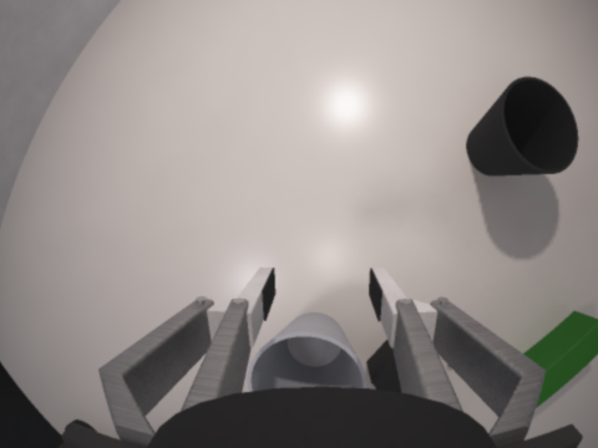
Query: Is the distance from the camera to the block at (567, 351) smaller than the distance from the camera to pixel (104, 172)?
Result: yes
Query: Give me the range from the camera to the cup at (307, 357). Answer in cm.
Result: It's about 31.1 cm away.
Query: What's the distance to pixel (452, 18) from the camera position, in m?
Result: About 0.298 m.
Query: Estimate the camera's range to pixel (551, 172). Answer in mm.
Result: About 191 mm.
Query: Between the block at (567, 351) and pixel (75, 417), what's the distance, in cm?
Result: Looks like 68.9 cm.
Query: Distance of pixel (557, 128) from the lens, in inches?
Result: Estimated at 8.3 in.
